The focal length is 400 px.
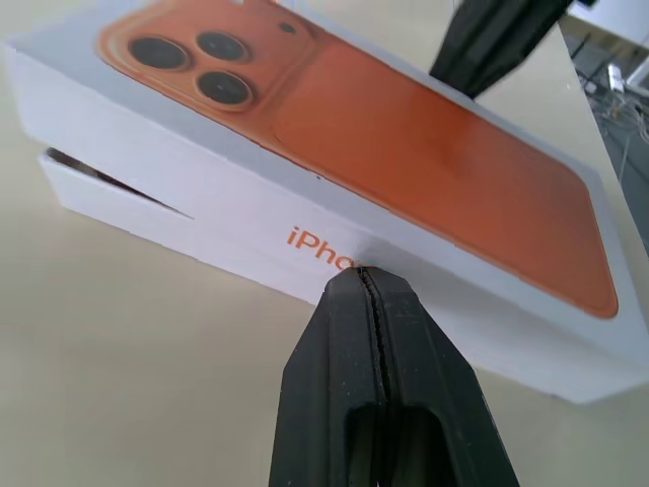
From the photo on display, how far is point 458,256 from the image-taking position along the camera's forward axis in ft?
0.317

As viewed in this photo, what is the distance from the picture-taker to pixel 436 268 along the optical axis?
94 millimetres

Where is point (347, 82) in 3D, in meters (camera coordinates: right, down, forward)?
(0.007, -0.051, 0.125)

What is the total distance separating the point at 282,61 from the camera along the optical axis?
0.387 feet

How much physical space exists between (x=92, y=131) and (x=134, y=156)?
1.1cm

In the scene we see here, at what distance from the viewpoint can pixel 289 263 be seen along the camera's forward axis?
11.1cm

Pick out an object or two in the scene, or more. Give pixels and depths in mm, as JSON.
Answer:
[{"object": "white box", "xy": [112, 199], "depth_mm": 113}]

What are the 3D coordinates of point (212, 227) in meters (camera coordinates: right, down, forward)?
(-0.031, -0.005, 0.109)

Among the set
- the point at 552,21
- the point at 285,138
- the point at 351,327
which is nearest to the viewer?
the point at 351,327

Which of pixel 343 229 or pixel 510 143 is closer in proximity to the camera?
pixel 343 229

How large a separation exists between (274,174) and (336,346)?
0.044 metres

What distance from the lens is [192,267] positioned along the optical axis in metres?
0.129

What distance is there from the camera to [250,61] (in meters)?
0.112

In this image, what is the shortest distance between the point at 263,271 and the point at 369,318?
2.11 inches

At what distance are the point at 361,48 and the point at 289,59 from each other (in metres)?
0.037

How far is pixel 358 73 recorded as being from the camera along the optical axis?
0.132 m

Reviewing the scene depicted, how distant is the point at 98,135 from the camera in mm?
95

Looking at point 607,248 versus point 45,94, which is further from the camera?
point 607,248
